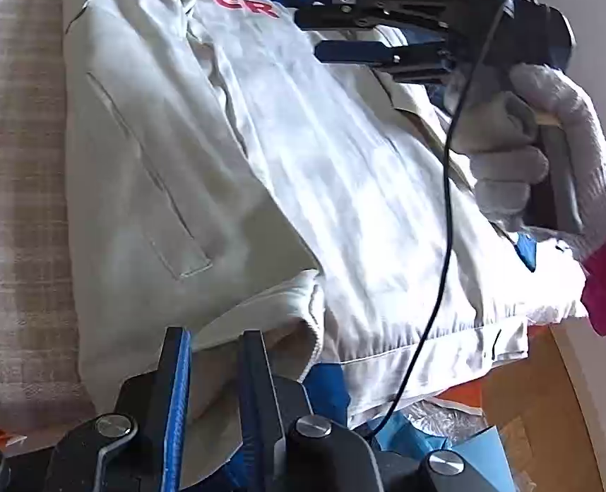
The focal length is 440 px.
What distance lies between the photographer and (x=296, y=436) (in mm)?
82

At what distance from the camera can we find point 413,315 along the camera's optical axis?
324mm

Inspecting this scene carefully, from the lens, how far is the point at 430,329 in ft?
1.078

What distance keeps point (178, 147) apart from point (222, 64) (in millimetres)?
170

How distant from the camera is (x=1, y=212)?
210mm

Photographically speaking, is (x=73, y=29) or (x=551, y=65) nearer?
(x=551, y=65)

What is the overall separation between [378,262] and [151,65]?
23.2 cm

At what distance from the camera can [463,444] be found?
0.690m

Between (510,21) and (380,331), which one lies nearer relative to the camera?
(510,21)

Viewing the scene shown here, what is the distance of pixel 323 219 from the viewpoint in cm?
33.3

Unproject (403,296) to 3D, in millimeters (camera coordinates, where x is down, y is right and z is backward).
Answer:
(39, 79, -331)

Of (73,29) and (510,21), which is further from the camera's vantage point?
(73,29)

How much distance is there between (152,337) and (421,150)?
39.8cm

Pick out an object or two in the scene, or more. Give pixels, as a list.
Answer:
- glove (594, 153)

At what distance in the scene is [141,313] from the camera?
192 mm

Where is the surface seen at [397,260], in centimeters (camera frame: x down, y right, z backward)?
(1.2, 7.9, -35.4)

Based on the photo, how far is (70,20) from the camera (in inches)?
12.23

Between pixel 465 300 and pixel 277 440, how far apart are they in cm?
32.9
